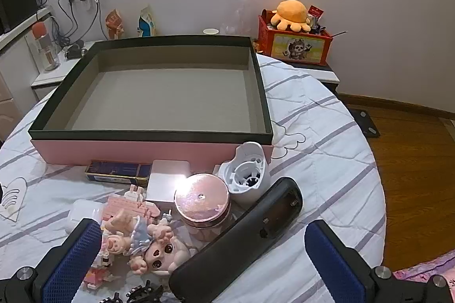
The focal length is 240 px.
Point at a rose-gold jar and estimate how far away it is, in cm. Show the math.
Location: (202, 198)
Endpoints: (199, 174), (205, 228)
Size in the image = sqrt((205 - 199)**2 + (228 - 174)**2) = 54 px
Real size ~ 4.5 cm
Depth = focal length * real size / size in the image = 240 * 4.5 / 54 = 20.0 cm
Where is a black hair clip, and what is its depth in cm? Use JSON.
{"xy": [141, 298], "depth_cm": 17.7}
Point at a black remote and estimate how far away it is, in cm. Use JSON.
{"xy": [205, 276], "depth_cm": 17.2}
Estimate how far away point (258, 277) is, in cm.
18.8
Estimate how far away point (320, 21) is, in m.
1.047
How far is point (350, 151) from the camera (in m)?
0.278
